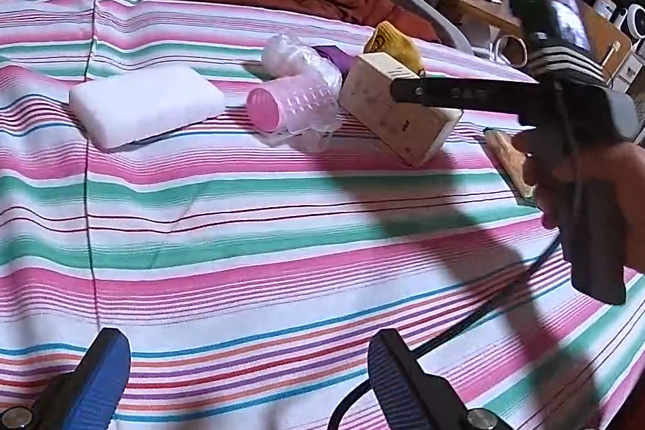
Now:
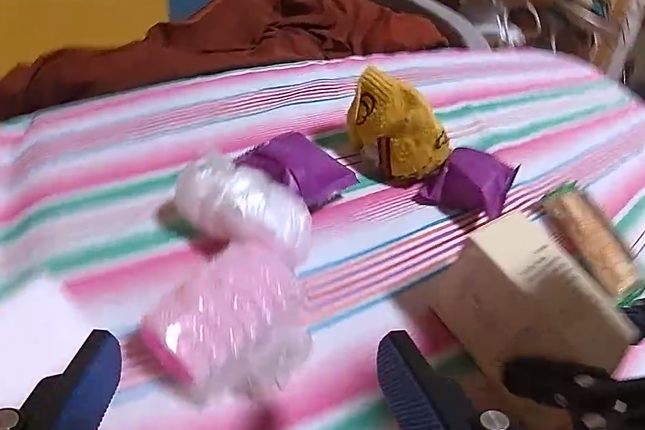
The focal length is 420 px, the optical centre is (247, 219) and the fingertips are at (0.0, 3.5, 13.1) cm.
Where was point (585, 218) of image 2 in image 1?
[509, 146]
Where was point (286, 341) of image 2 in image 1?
[321, 132]
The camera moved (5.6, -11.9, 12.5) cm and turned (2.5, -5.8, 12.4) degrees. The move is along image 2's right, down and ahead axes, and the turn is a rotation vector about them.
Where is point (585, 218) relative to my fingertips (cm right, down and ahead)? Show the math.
Match in image 1: (509, 146)
Lens distortion: too large to triangulate
Depth ≈ 22.1 cm
Right of the camera ≈ 23.4 cm
Down from the camera ≈ -0.1 cm
Offset = (right, down, depth) - fingertips = (23.4, -0.1, 22.1) - (0.0, 3.5, 13.1) = (23.4, -3.6, 9.0) cm
Between the fingers? no
